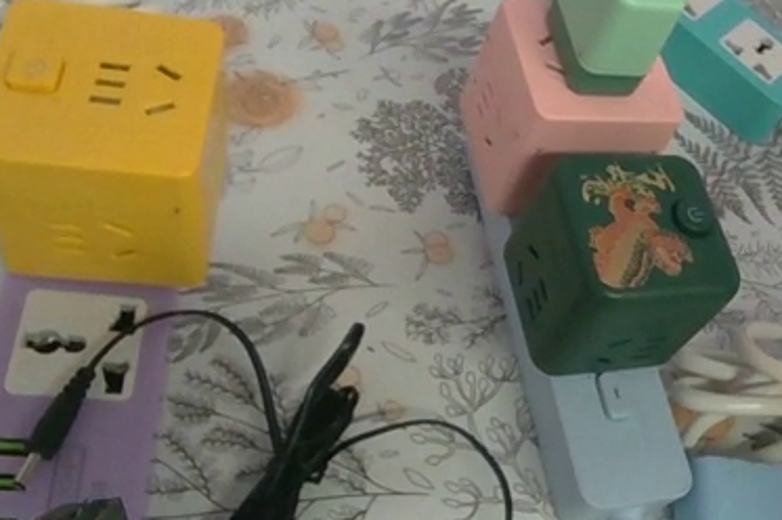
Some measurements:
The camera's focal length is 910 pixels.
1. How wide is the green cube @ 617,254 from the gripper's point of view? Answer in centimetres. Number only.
7.3
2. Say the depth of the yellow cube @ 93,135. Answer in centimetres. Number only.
23.7
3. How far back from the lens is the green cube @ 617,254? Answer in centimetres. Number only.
28.0
